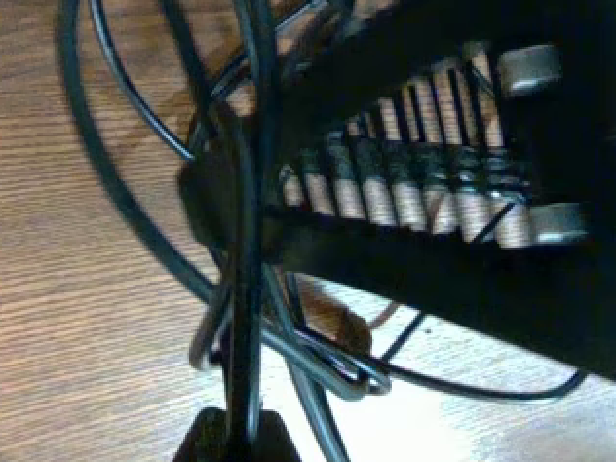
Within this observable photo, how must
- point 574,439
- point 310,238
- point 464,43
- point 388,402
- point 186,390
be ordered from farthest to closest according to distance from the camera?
point 574,439
point 388,402
point 186,390
point 310,238
point 464,43

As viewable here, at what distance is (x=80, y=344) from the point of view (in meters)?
0.196

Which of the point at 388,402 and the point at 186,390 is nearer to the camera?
the point at 186,390

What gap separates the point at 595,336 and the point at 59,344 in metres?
0.157

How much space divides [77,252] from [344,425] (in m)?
0.129

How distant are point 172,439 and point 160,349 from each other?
3.4 centimetres

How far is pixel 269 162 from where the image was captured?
0.109m

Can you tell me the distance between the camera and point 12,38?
0.549 feet

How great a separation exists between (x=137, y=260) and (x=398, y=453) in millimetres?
146

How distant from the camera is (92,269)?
0.631ft

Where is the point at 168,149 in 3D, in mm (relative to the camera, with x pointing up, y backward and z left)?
(26, -196, 44)

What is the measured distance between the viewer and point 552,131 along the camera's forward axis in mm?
83

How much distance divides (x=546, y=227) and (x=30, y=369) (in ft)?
0.527

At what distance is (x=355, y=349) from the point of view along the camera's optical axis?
242 mm

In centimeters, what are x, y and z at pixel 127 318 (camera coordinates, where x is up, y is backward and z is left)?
(-2.8, -20.1, 5.9)

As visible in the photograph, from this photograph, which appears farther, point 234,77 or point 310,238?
point 234,77

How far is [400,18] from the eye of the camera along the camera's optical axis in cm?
8.9

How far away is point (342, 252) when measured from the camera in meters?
0.109

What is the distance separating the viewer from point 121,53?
183 mm

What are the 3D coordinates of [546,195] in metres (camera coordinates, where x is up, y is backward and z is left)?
(0.005, -0.087, -0.032)

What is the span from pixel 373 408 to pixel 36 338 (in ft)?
0.451

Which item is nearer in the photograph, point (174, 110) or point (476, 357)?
point (174, 110)

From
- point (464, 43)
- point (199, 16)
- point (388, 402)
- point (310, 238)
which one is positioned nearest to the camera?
point (464, 43)
